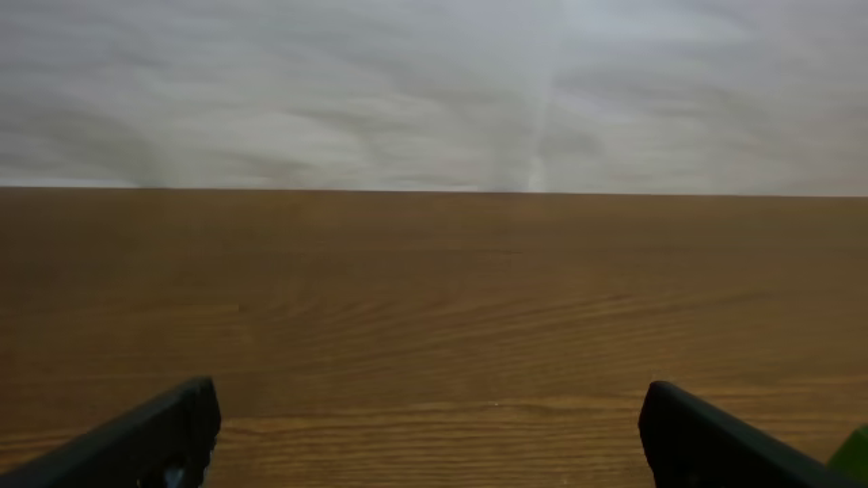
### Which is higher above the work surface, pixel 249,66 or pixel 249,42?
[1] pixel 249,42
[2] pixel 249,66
1

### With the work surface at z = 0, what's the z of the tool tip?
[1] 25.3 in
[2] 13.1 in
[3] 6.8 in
3

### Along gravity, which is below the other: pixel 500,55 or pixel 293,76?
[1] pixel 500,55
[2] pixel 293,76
2

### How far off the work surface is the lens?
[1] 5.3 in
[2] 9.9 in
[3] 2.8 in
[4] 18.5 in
2

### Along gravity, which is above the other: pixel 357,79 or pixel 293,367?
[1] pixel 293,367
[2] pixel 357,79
2

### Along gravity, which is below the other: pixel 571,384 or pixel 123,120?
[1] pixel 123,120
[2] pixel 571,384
2

